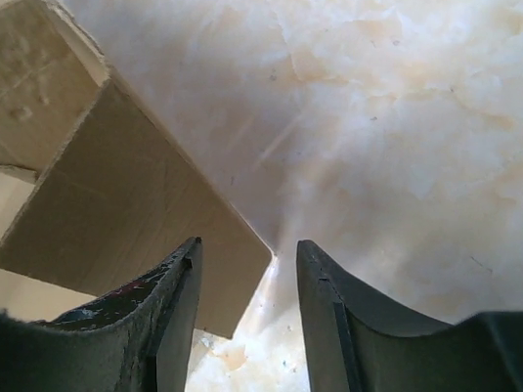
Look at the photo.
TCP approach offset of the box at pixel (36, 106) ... 4.7 cm
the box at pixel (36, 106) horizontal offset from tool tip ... 8.4 cm to the left
